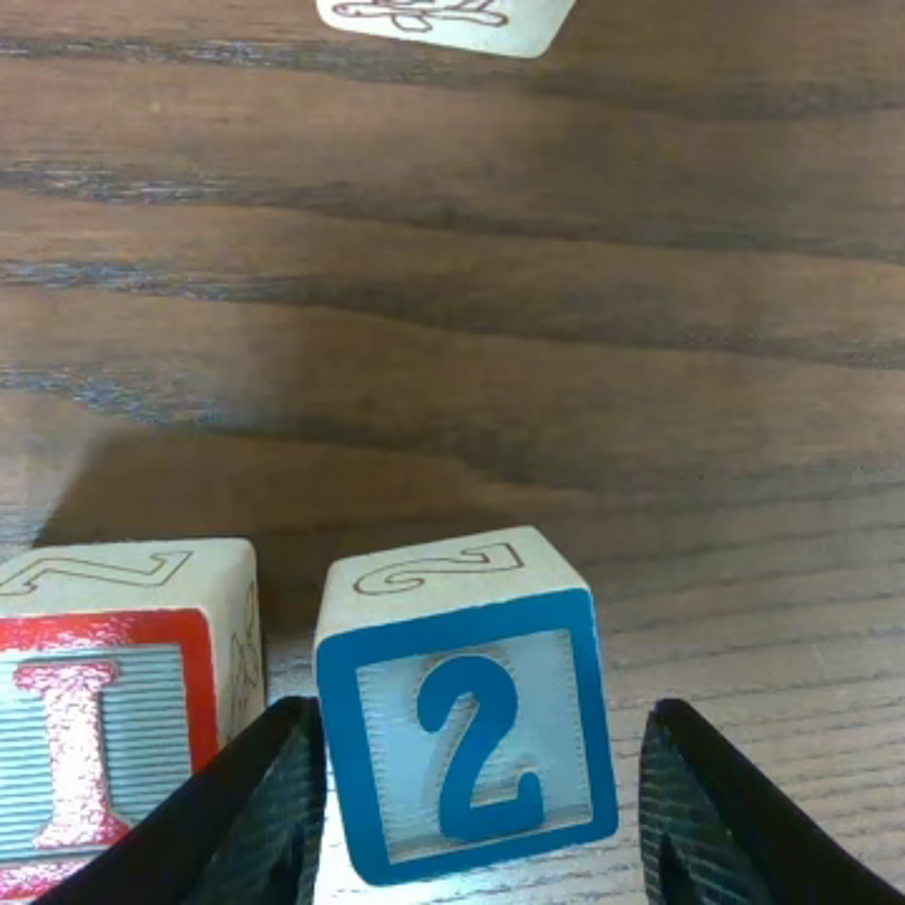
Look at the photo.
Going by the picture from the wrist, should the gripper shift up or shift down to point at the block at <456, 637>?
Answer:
Up
